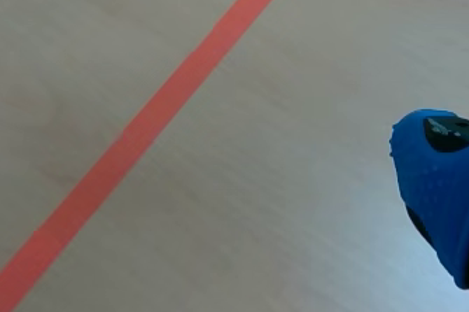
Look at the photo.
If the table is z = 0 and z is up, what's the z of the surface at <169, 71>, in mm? 0 millimetres
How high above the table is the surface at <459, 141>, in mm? 207 millimetres
